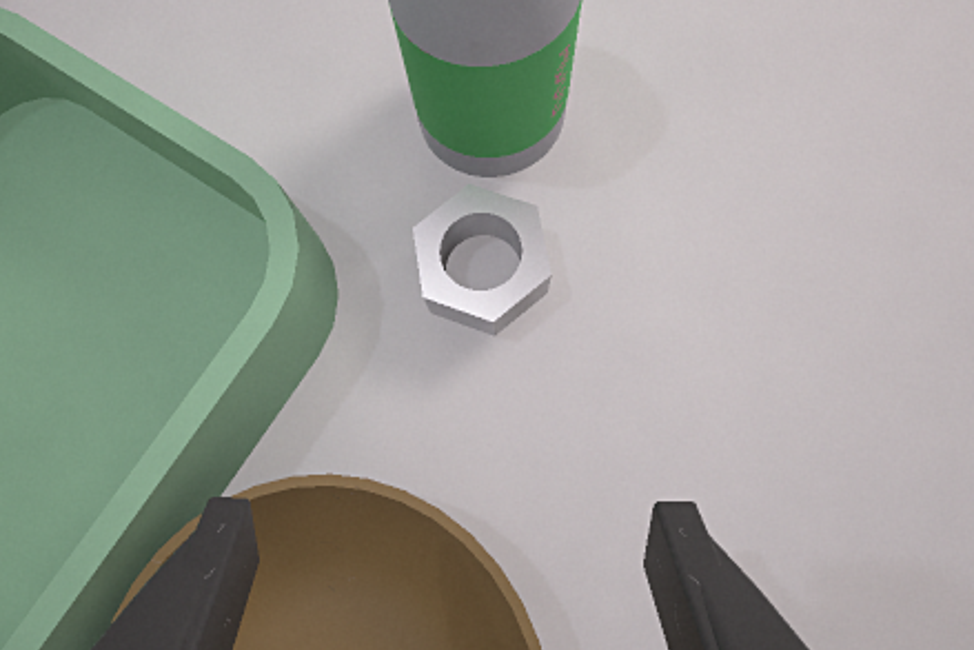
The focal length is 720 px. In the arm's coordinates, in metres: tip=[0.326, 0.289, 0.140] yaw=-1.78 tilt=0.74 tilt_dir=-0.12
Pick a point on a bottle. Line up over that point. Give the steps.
Bottle: at (487, 12)
Where the gripper would land if lowered straight down: (476, 513)
Gap right in the image ≈ 0.006 m
Gap up in the image ≈ 0.113 m
Image right, in the arm's axes = (cos(yaw), sin(yaw)) = (cos(-1.78), sin(-1.78)) = (-0.208, -0.978)
Image up, in the arm's axes = (-sin(yaw), cos(yaw)) = (0.978, -0.208)
Move = gap right × image right + gap up × image up = 0.006 × (-0.208, -0.978) + 0.113 × (0.978, -0.208) = (0.109, -0.029) m
Target = tip + move = (0.326, 0.289) + (0.109, -0.029) = (0.435, 0.260) m
Distance to move = √(0.109² + (-0.029)²) = 0.113 m
Lined up before the move (within 0.02 m)? 0.113 ≥ 0.02, so no
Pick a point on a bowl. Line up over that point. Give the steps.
Bowl: at (373, 615)
Where the gripper would land if lowered straight down: (476, 513)
Gap right in the image ≈ -0.030 m
Gap up in the image ≈ -0.029 m
Image right, in the arm's axes = (cos(yaw), sin(yaw)) = (cos(-1.78), sin(-1.78)) = (-0.208, -0.978)
Image up, in the arm's axes = (-sin(yaw), cos(yaw)) = (0.978, -0.208)
Move = gap right × image right + gap up × image up = -0.030 × (-0.208, -0.978) + (-0.029) × (0.978, -0.208) = (-0.022, 0.035) m
Target = tip + move = (0.326, 0.289) + (-0.022, 0.035) = (0.304, 0.324) m
Distance to move = √((-0.022)² + 0.035²) = 0.041 m
Lined up before the move (within 0.02 m)? 0.041 ≥ 0.02, so no
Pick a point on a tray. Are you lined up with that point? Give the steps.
Tray: at (52, 351)
Where the gripper would land if lowered straight down: (476, 513)
Gap right in the image ≈ -0.141 m
Gap up in the image ≈ 0.050 m
Image right, in the arm's axes = (cos(yaw), sin(yaw)) = (cos(-1.78), sin(-1.78)) = (-0.208, -0.978)
Image up, in the arm's axes = (-sin(yaw), cos(yaw)) = (0.978, -0.208)
Move = gap right × image right + gap up × image up = -0.141 × (-0.208, -0.978) + 0.050 × (0.978, -0.208) = (0.078, 0.127) m
Target = tip + move = (0.326, 0.289) + (0.078, 0.127) = (0.404, 0.416) m
Distance to move = √(0.078² + 0.127²) = 0.149 m
Lined up (within 0.02 m)? 0.149 ≥ 0.02, so no
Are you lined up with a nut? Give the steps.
Nut: at (471, 222)
Where the gripper would land if lowered straight down: (476, 513)
Gap right in the image ≈ -0.001 m
Gap up in the image ≈ 0.088 m
Image right, in the arm's axes = (cos(yaw), sin(yaw)) = (cos(-1.78), sin(-1.78)) = (-0.208, -0.978)
Image up, in the arm's axes = (-sin(yaw), cos(yaw)) = (0.978, -0.208)
Move = gap right × image right + gap up × image up = -0.001 × (-0.208, -0.978) + 0.088 × (0.978, -0.208) = (0.086, -0.017) m
Target = tip + move = (0.326, 0.289) + (0.086, -0.017) = (0.412, 0.272) m
Distance to move = √(0.086² + (-0.017)²) = 0.088 m
Lined up (within 0.02 m)? 0.088 ≥ 0.02, so no
